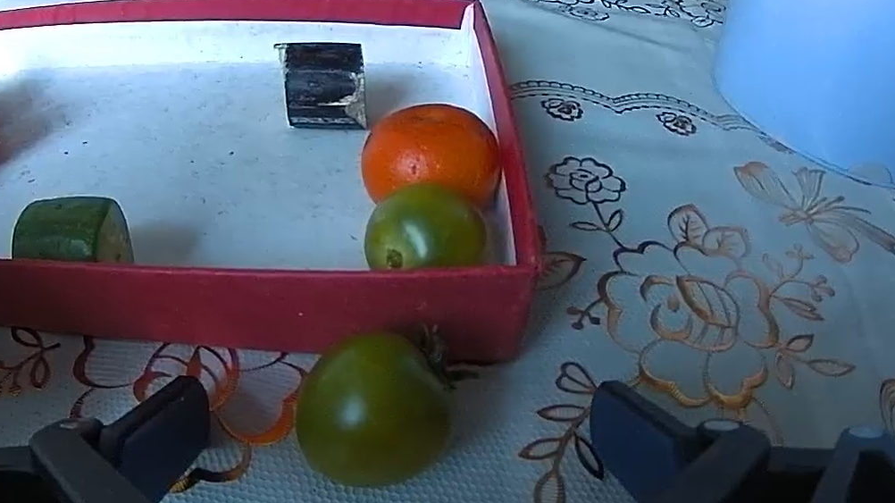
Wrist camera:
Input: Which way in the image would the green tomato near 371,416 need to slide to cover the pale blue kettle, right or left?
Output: Right.
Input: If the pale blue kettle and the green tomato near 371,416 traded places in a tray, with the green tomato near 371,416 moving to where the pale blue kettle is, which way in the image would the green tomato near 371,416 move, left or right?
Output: Right.
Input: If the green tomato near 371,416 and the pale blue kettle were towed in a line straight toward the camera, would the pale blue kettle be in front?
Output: No.
